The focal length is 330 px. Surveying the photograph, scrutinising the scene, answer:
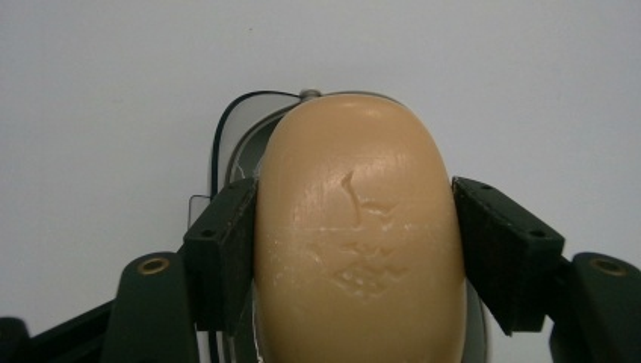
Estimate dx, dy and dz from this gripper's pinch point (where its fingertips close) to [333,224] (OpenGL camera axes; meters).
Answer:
(-0.006, -0.003, 0.032)

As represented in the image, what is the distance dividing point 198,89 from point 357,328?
0.174 m

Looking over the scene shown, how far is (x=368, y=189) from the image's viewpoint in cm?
8.4

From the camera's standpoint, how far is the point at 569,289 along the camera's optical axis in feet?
0.210

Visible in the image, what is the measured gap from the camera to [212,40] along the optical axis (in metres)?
0.218

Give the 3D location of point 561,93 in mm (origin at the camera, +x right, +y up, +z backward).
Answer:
(159, 59, -215)

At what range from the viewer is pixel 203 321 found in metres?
0.071

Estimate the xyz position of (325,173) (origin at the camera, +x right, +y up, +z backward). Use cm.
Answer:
(0.1, 0.2, -8.6)

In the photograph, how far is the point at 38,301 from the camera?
142 mm

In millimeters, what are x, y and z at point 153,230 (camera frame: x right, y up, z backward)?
(-81, -24, -159)

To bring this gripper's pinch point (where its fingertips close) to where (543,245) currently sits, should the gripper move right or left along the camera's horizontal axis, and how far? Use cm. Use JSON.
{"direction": "right", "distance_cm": 3.6}

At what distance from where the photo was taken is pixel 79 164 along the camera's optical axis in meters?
0.172

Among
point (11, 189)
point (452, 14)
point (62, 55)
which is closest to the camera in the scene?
point (11, 189)

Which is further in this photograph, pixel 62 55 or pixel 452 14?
pixel 452 14

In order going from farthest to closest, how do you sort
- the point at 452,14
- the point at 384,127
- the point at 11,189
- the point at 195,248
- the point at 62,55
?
the point at 452,14 → the point at 62,55 → the point at 11,189 → the point at 384,127 → the point at 195,248

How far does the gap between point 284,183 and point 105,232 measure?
4.73 inches

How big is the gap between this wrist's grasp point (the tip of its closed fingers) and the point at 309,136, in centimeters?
3.2

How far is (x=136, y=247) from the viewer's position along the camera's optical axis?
15.5cm

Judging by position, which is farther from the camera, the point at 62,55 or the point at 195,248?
the point at 62,55

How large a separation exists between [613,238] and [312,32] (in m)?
0.215

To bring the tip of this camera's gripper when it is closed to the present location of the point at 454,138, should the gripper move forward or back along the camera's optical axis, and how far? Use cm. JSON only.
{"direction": "forward", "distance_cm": 8.0}

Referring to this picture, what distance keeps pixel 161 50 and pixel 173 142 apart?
0.073 meters

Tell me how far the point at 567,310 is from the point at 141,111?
0.208m

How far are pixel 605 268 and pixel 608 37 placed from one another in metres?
0.269

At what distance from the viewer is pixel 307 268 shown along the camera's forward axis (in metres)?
0.079

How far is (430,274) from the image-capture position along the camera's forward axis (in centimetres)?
8.0

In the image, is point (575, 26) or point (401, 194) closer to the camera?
point (401, 194)
